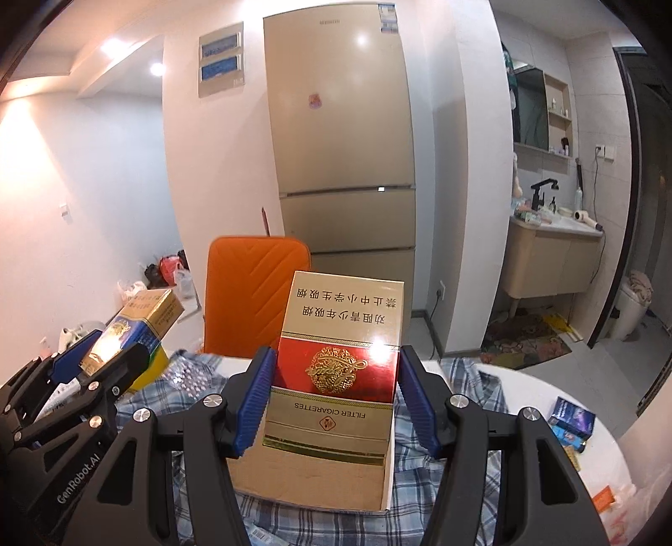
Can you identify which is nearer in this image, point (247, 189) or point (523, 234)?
point (523, 234)

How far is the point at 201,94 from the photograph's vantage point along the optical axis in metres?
1.109

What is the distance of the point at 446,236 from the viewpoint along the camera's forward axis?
4.145 feet

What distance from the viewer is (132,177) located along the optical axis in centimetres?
208.6

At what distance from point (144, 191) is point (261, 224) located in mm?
2122

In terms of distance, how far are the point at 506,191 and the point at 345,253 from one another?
78.2cm

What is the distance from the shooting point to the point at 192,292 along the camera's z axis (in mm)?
2229

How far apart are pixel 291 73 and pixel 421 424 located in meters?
1.042

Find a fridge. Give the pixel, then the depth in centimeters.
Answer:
(345, 139), 81.7 centimeters

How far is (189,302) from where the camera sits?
2180mm

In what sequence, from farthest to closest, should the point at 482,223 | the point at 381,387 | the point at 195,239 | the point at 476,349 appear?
the point at 195,239
the point at 476,349
the point at 482,223
the point at 381,387

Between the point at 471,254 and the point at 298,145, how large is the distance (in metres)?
0.867

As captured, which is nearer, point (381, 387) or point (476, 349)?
point (381, 387)

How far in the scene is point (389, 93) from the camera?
0.724 meters

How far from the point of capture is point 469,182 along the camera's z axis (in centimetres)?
91.6

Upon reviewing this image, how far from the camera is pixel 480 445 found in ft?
0.164

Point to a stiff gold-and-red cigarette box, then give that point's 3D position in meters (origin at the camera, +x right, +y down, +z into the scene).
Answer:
[336,370], at (0.000, 0.036, 0.104)

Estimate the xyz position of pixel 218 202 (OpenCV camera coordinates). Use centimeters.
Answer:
(-73.9, -50.7, 144.8)

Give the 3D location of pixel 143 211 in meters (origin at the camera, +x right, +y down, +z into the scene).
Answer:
(-2.284, -0.848, 2.345)

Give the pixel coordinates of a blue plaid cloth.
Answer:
[471,378]
